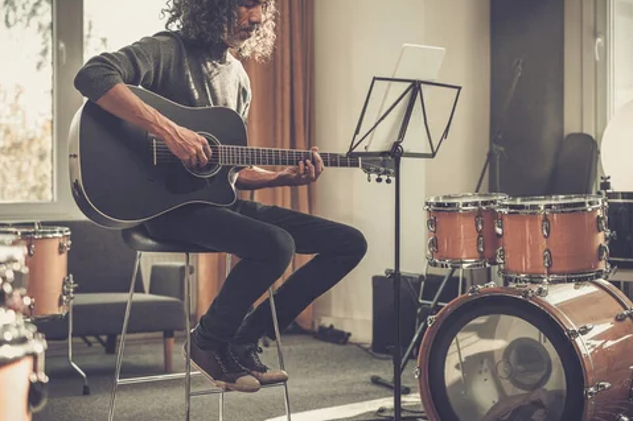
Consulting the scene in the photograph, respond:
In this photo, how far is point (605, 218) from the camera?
9.58ft

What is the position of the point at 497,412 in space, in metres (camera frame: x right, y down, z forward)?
(0.57, 0.63, 2.83)

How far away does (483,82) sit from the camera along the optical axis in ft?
17.6

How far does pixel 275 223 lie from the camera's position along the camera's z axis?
2820 mm

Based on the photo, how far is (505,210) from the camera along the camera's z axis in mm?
2862

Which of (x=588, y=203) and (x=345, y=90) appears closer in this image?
(x=588, y=203)

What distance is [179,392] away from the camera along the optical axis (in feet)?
13.0

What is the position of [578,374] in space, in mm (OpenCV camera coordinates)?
(771, 483, 2672)

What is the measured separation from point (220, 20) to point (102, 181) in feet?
2.24

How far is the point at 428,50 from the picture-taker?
253cm

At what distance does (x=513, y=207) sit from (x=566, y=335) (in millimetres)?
427

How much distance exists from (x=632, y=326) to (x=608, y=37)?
245 cm

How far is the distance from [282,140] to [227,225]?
9.67ft

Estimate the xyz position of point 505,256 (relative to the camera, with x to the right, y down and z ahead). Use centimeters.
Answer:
(60, 15, 287)

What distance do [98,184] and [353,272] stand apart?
119 inches

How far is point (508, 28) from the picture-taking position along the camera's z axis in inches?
203

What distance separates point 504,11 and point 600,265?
2.65m

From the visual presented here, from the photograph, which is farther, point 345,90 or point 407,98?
point 345,90

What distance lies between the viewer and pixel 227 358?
260cm

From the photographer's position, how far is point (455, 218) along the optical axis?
118 inches

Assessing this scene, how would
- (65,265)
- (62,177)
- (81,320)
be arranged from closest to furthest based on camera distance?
(65,265) < (81,320) < (62,177)

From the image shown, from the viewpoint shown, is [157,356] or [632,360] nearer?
[632,360]

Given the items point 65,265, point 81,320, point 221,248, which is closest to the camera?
point 221,248
